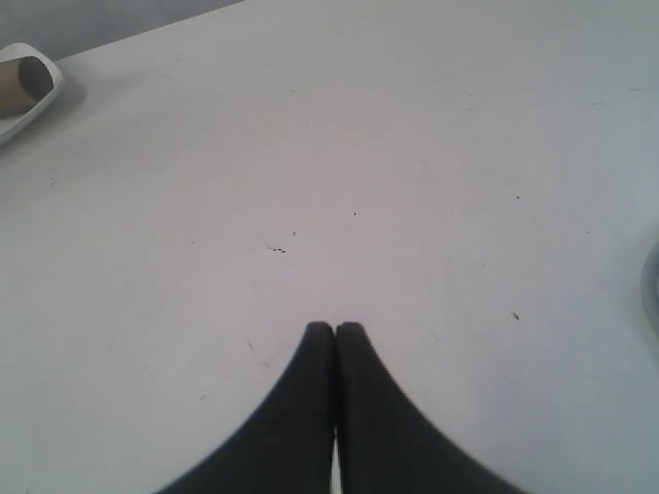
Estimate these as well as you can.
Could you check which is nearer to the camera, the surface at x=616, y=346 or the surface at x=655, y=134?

the surface at x=616, y=346

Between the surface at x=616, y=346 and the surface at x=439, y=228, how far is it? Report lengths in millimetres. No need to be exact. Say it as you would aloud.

one hundred seven millimetres

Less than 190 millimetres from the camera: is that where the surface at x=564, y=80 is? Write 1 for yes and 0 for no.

0

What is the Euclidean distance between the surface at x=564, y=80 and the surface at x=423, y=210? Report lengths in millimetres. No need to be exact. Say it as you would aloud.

one hundred fifty-nine millimetres

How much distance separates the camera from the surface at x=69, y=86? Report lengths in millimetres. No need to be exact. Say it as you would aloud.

six hundred eleven millimetres

